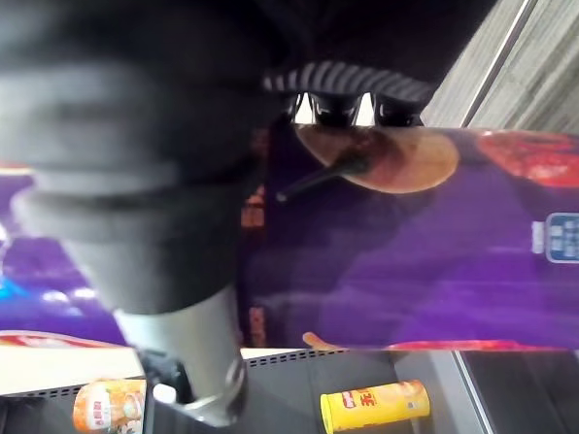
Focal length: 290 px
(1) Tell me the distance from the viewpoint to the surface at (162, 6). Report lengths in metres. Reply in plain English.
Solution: The distance between the lens and the surface at (162, 6) is 0.038 m.
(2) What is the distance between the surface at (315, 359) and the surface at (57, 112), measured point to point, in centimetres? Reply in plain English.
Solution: The 3D distance between the surface at (315, 359) and the surface at (57, 112) comes to 66.2 cm.
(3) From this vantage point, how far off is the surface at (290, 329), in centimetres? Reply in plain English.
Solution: In this image, the depth of the surface at (290, 329) is roughly 8.3 cm.
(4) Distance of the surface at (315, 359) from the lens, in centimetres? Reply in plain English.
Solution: The camera is separated from the surface at (315, 359) by 61.3 cm.
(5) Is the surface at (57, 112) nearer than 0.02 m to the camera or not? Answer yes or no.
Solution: No.
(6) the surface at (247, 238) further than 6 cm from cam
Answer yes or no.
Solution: Yes.
